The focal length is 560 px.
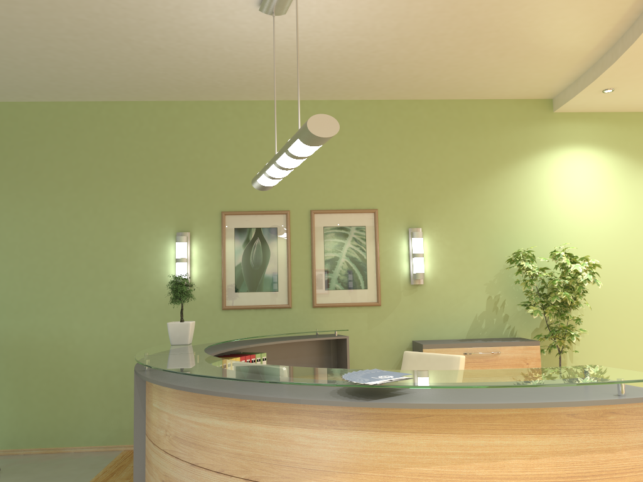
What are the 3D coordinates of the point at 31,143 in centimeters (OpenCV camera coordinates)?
(-295, -99, 566)

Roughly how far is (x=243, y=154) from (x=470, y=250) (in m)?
2.56

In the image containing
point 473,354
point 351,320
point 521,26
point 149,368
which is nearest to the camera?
point 149,368

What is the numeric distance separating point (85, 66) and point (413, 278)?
3628 mm

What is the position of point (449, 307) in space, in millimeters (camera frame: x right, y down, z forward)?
(1312, 687, 5717)

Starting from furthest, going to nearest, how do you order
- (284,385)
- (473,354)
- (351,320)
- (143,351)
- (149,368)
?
(351,320), (473,354), (143,351), (149,368), (284,385)

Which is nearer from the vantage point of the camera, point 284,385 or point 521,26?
point 284,385

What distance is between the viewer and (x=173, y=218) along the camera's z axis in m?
5.66

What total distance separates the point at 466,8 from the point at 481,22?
27 centimetres

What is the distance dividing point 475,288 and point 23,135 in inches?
192

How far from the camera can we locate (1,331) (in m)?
5.46

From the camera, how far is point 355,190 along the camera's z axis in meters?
5.79

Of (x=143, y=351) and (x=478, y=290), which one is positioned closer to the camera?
(x=143, y=351)

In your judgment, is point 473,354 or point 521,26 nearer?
point 521,26

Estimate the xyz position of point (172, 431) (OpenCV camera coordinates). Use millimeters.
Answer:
(-695, 888, 2596)

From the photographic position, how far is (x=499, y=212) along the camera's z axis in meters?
5.85

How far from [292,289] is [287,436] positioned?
3531 millimetres

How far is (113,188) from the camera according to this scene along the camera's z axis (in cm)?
566

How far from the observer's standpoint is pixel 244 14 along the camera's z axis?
404cm

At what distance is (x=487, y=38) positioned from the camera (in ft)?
14.9

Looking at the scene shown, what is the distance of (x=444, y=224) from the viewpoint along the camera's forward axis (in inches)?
228

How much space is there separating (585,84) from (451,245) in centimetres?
199

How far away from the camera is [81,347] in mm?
5486
